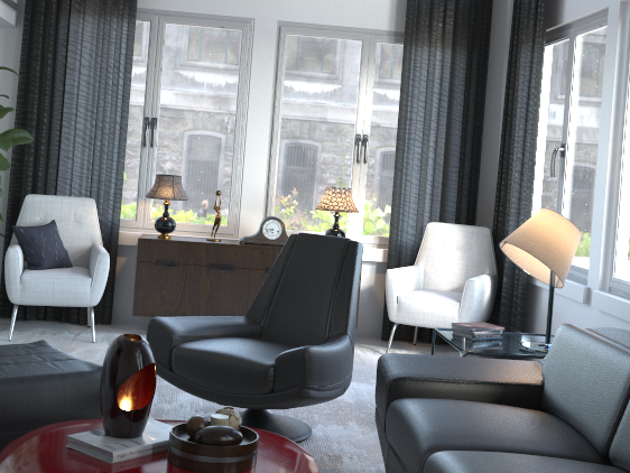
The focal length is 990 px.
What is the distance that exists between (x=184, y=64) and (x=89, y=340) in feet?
6.32

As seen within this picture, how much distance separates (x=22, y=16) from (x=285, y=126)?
1.86 metres

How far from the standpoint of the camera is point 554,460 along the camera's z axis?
9.33ft

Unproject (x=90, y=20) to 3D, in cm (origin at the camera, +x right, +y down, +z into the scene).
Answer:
(-145, -139, 633)

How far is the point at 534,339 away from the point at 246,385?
58.5 inches

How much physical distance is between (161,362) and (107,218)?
2520 millimetres

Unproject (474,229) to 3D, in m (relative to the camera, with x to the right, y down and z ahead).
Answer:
(1.04, -0.05, 6.44)

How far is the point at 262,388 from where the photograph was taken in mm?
3850

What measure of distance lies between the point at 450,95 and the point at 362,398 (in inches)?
98.2

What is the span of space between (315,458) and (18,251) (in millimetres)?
2615

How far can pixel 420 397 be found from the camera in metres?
3.58

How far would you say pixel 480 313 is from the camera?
607 centimetres

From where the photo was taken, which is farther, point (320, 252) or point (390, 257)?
point (390, 257)

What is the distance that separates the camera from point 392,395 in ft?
11.7

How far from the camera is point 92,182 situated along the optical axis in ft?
20.9

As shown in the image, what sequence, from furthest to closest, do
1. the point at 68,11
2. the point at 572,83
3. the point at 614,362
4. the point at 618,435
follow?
the point at 68,11
the point at 572,83
the point at 614,362
the point at 618,435

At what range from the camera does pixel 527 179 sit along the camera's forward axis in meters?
5.96

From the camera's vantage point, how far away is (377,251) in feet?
22.0

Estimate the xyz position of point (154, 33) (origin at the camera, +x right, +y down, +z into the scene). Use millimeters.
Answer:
(-1065, -1347, 6512)

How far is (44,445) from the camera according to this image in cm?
281

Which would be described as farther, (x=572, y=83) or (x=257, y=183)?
(x=257, y=183)

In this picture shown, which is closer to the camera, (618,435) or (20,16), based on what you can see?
(618,435)

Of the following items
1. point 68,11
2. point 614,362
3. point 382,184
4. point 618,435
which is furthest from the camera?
point 382,184
